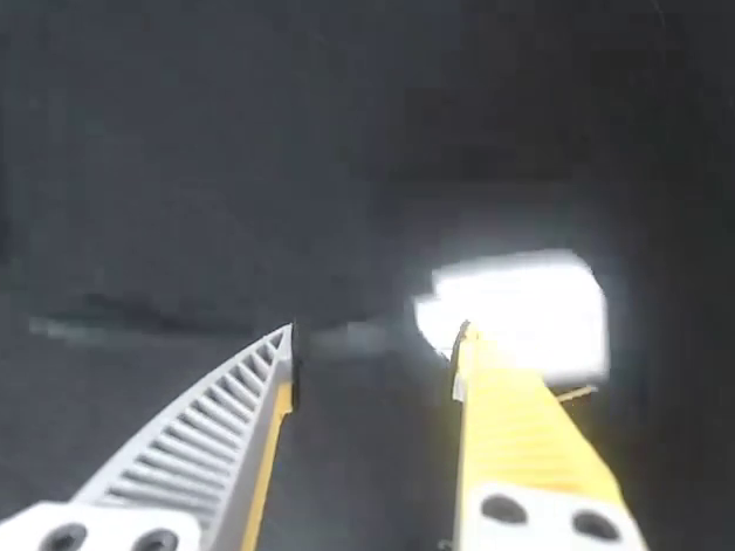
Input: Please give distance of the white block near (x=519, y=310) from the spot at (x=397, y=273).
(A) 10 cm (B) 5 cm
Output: B
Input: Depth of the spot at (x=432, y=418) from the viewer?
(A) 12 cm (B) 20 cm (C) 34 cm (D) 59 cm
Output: B
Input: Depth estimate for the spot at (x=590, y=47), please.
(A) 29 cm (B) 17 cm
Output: B
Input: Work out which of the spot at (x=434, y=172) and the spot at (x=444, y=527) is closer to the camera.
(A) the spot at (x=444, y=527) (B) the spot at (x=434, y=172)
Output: B
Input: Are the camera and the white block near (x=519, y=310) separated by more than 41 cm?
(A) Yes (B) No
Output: B
